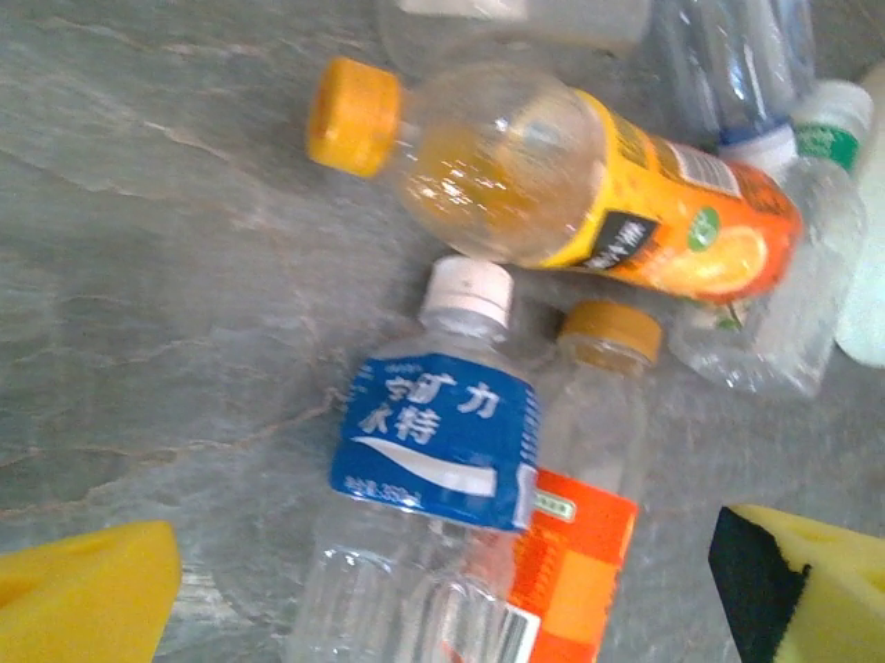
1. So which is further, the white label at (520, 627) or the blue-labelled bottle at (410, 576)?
white label
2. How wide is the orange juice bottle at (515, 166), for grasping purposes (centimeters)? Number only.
5.8
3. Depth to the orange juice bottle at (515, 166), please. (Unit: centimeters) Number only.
16.1
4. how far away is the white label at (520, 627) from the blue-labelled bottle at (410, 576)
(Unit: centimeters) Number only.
6.0
